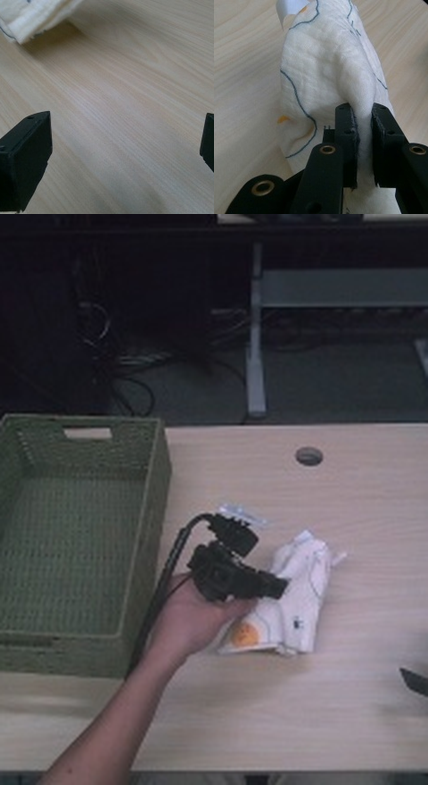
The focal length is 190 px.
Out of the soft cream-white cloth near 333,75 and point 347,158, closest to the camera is point 347,158.
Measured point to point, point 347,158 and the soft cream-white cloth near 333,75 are 0.047 meters apart.
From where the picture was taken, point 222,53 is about 0.197 meters away.
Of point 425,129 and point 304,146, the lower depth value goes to point 304,146.
